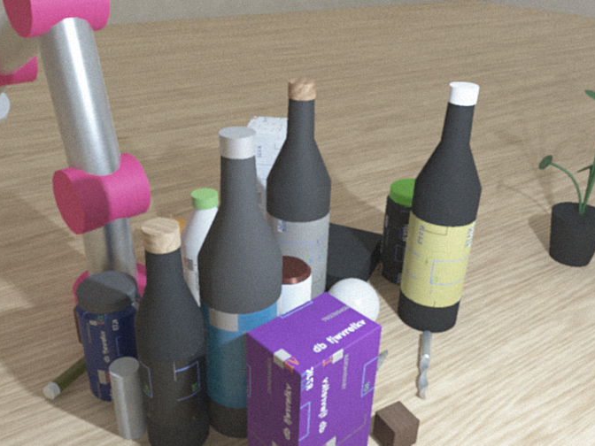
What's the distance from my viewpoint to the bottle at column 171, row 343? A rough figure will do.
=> About 482 millimetres
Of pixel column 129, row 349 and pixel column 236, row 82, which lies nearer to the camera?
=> Pixel column 129, row 349
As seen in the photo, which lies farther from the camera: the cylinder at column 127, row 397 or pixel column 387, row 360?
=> Pixel column 387, row 360
